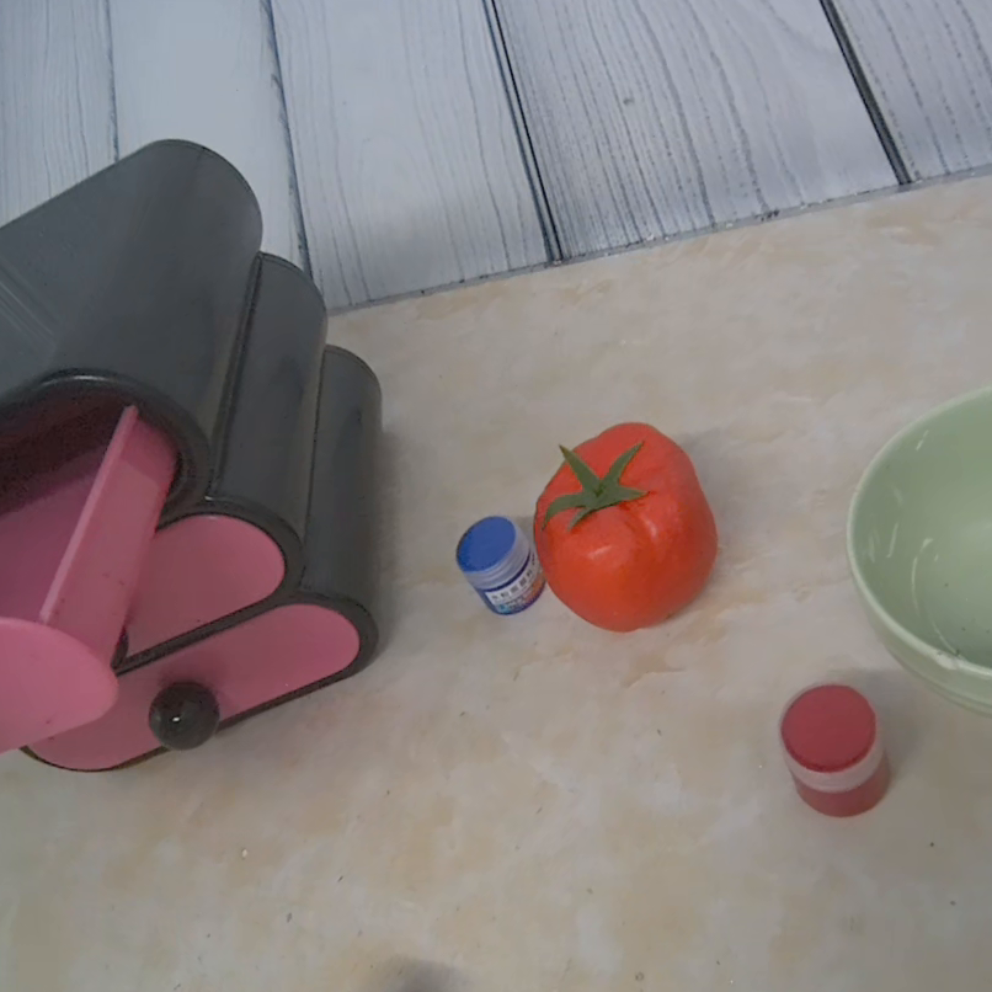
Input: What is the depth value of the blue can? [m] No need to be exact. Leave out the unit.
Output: 0.38
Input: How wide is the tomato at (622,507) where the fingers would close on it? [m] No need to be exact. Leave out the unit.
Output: 0.07
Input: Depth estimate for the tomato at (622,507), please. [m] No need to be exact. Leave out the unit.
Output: 0.32
